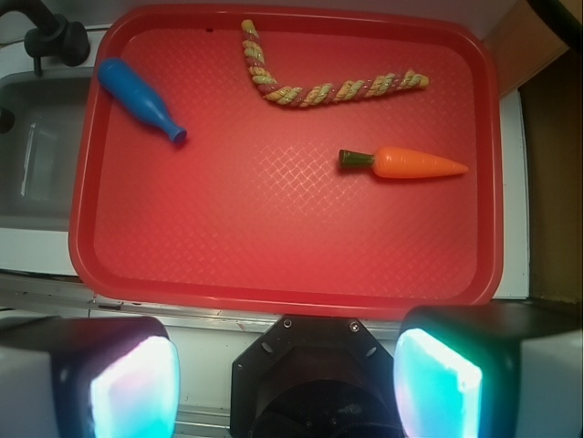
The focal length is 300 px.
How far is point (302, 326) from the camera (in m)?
0.271
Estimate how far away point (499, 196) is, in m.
0.285
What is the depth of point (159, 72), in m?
0.309
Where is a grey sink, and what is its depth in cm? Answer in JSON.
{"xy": [36, 147], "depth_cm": 32.4}
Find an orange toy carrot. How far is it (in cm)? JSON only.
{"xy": [410, 163], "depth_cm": 28.5}
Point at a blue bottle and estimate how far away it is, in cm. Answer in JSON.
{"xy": [137, 99], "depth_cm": 28.3}
